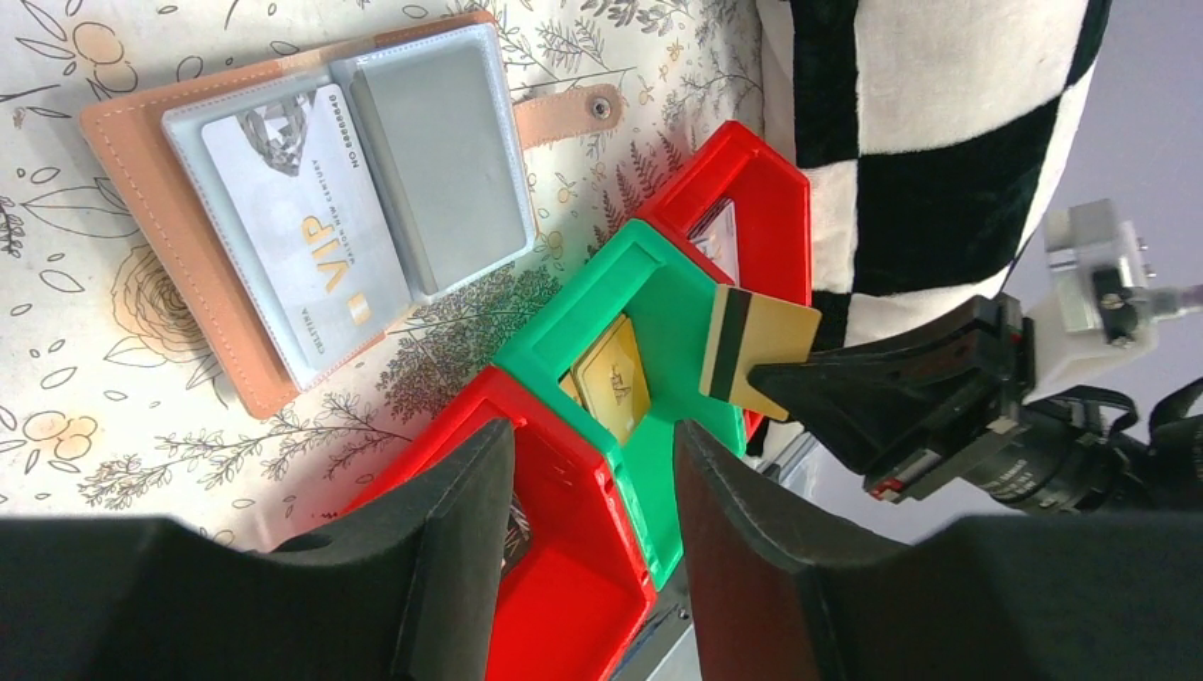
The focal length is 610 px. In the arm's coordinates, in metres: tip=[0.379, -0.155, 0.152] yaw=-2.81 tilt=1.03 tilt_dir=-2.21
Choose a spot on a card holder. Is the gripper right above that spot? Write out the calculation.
Card holder: at (122, 121)
Going straight down, the gripper lands at: (326, 327)
Gap right in the image ≈ -0.044 m
Gap up in the image ≈ 0.069 m
Image right, in the arm's axes = (cos(yaw), sin(yaw)) = (cos(-2.81), sin(-2.81)) = (-0.946, -0.326)
Image up, in the arm's axes = (-sin(yaw), cos(yaw)) = (0.326, -0.946)
Move = gap right × image right + gap up × image up = -0.044 × (-0.946, -0.326) + 0.069 × (0.326, -0.946) = (0.064, -0.051) m
New position = tip + move = (0.379, -0.155) + (0.064, -0.051) = (0.443, -0.206) m
Length of the move = √(0.064² + (-0.051)²) = 0.082 m
Lined up (within 0.02 m)? 0.082 ≥ 0.02, so no
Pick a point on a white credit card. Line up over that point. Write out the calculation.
White credit card: at (285, 149)
Going straight down, the gripper lands at: (326, 327)
Gap right in the image ≈ -0.003 m
Gap up in the image ≈ 0.060 m
Image right, in the arm's axes = (cos(yaw), sin(yaw)) = (cos(-2.81), sin(-2.81)) = (-0.946, -0.326)
Image up, in the arm's axes = (-sin(yaw), cos(yaw)) = (0.326, -0.946)
Move = gap right × image right + gap up × image up = -0.003 × (-0.946, -0.326) + 0.060 × (0.326, -0.946) = (0.022, -0.056) m
New position = tip + move = (0.379, -0.155) + (0.022, -0.056) = (0.401, -0.211) m
Length of the move = √(0.022² + (-0.056)²) = 0.060 m
Already lined up (within 0.02 m)? 0.060 ≥ 0.02, so no
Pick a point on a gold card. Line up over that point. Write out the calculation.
Gold card: at (745, 341)
Going straight down, the gripper lands at: (326, 327)
Gap right in the image ≈ 0.182 m
Gap up in the image ≈ -0.042 m
Image right, in the arm's axes = (cos(yaw), sin(yaw)) = (cos(-2.81), sin(-2.81)) = (-0.946, -0.326)
Image up, in the arm's axes = (-sin(yaw), cos(yaw)) = (0.326, -0.946)
Move = gap right × image right + gap up × image up = 0.182 × (-0.946, -0.326) + (-0.042) × (0.326, -0.946) = (-0.186, -0.020) m
New position = tip + move = (0.379, -0.155) + (-0.186, -0.020) = (0.193, -0.175) m
Length of the move = √((-0.186)² + (-0.020)²) = 0.187 m
Already lined up (within 0.02 m)? 0.187 ≥ 0.02, so no
